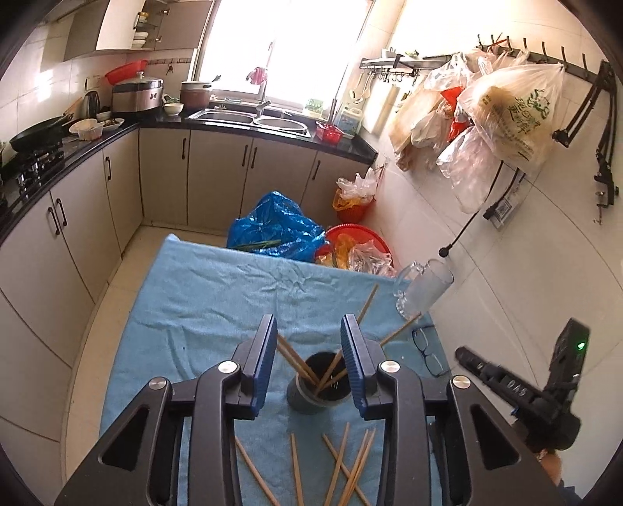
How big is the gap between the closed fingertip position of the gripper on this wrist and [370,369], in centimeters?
5.7

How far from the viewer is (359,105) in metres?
1.398

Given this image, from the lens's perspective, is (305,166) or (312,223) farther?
(305,166)

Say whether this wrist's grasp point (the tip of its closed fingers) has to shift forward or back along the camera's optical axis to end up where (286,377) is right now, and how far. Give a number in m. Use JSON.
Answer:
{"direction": "forward", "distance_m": 0.243}

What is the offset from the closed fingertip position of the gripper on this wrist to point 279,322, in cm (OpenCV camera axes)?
(-5.8, 8.8, 32.0)

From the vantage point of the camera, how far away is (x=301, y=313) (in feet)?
1.579

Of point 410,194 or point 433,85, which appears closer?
point 433,85

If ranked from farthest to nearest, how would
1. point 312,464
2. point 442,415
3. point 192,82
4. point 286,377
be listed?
point 192,82, point 286,377, point 312,464, point 442,415

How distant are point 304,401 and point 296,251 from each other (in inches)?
19.51

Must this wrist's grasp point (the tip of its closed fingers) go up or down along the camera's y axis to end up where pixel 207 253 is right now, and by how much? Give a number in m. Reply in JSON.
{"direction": "up", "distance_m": 0.049}

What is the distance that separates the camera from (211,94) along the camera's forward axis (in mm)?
1292

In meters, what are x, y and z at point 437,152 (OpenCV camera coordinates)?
(0.454, -0.382, 0.708)

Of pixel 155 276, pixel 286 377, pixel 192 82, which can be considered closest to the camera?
pixel 286 377

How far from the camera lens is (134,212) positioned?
125.2 centimetres

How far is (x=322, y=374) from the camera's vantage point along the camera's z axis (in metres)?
0.329

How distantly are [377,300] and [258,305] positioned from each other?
294 mm

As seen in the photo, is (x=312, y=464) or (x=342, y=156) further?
(x=342, y=156)

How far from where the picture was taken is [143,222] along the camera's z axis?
1.423m

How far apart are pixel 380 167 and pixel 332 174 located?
0.296 metres

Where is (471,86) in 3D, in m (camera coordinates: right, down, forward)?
(0.384, -0.412, 0.357)

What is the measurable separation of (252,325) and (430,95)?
3.282 ft

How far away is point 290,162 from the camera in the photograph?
4.216ft

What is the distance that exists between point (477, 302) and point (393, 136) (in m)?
0.778

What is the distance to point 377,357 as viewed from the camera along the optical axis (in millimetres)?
86

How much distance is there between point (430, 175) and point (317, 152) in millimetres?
672

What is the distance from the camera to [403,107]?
88.6 cm

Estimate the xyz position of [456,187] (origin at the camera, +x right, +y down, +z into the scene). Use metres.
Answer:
(0.425, -0.210, 0.576)
